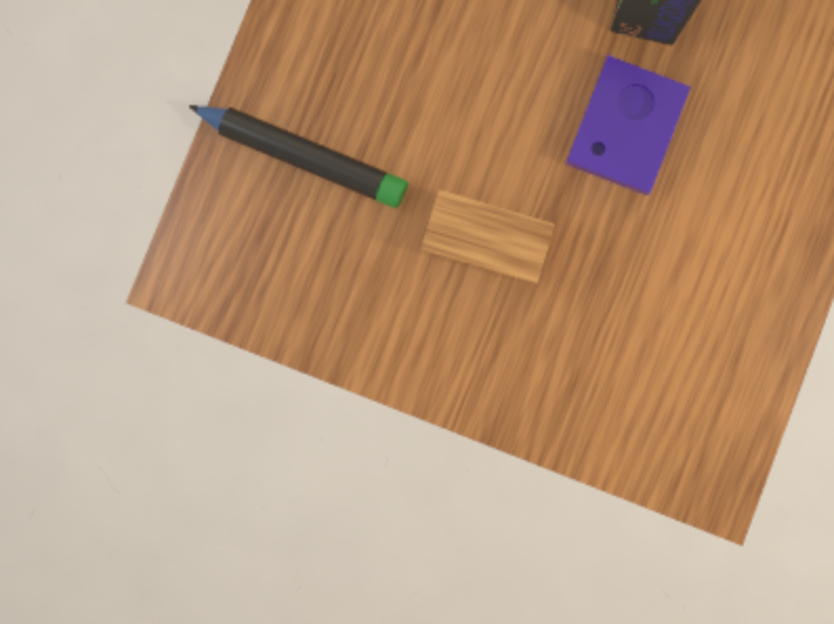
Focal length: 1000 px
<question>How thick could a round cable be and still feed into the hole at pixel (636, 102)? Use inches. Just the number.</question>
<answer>0.9</answer>
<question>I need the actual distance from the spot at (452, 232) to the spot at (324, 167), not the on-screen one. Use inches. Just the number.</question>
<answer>3.4</answer>
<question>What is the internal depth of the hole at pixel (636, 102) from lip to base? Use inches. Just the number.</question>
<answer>0.2</answer>
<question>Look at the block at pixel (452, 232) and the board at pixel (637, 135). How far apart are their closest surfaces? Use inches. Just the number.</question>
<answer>1.5</answer>
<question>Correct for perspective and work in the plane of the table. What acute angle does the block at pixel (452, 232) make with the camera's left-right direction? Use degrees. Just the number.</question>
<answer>17</answer>
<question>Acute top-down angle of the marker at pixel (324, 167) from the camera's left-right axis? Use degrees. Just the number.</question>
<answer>23</answer>
